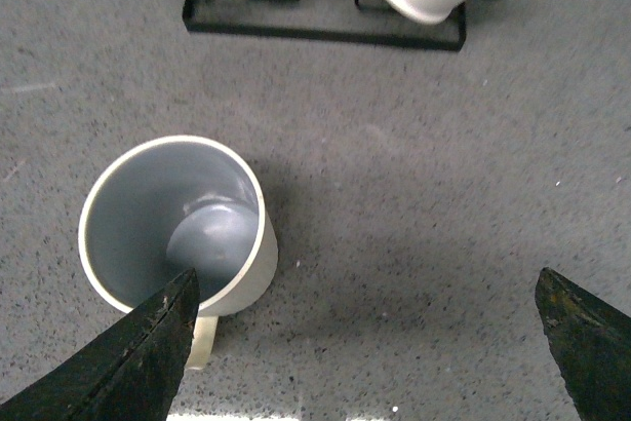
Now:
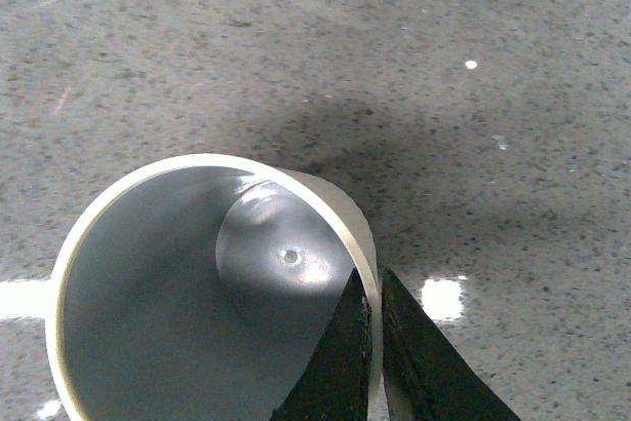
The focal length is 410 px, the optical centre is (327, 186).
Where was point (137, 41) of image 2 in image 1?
[108, 103]
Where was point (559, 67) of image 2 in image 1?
[375, 146]
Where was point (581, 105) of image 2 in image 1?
[387, 168]
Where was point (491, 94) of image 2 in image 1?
[333, 158]
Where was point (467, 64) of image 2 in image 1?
[319, 139]
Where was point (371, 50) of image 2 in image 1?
[261, 125]
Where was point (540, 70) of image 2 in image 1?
[363, 146]
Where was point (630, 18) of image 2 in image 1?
[415, 124]
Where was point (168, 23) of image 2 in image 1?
[132, 95]
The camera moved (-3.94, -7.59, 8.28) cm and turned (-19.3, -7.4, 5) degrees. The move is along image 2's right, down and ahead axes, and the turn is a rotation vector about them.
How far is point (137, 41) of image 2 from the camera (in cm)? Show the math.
Same point in image 1: (108, 103)
Lens distortion: small
Without the rotation = (108, 103) rotated by (19.3, 7.4, -5) degrees = (137, -27)
Parallax in y = -27 - 41 = -68 px
Pixels from centre = -27 - 186 = -213 px
Depth = (focal length · move down - pixels from centre · move ahead) / parallax = (410 · (-7.59) - (-213) · 8.28) / (-68) = (-3111.9 - (-1763.64)) / (-68) = -1348.26 / (-68) = 19.8 cm
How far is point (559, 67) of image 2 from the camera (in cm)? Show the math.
Same point in image 1: (375, 146)
Lens distortion: small
Without the rotation = (375, 146) rotated by (19.3, 7.4, -5) degrees = (427, -14)
Parallax in x = 427 - 559 = -132 px
Pixels from centre = 427 - 327 = 100 px
Depth = (focal length · move right - pixels from centre · move ahead) / parallax = (410 · (-3.94) - 100 · 8.28) / (-132) = (-1615.4 - 828) / (-132) = -2443.4 / (-132) = 18.5 cm
